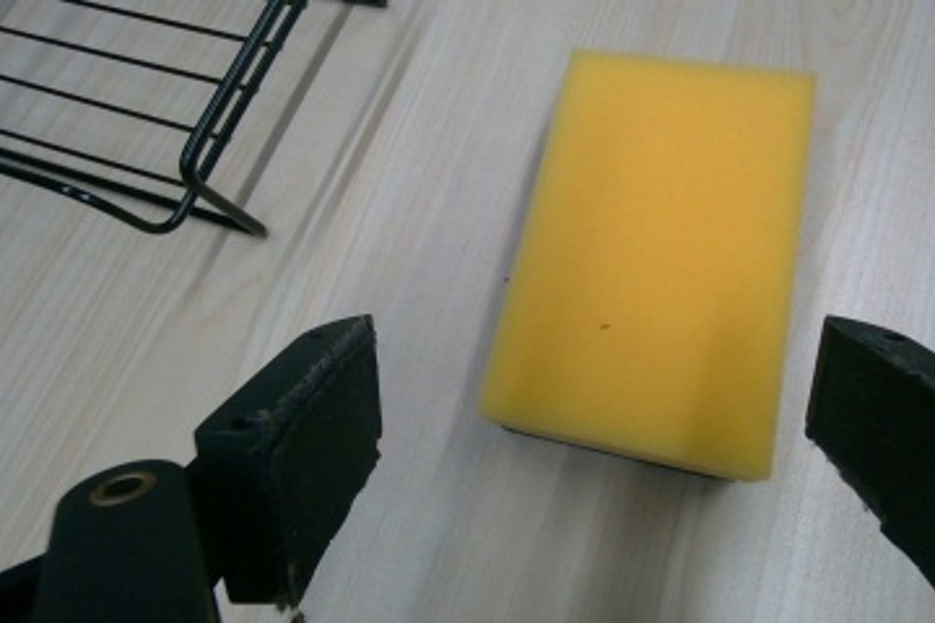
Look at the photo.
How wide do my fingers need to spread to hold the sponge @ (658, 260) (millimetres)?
That'd be about 68 mm.
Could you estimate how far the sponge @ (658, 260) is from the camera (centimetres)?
Estimated at 14.1 cm.
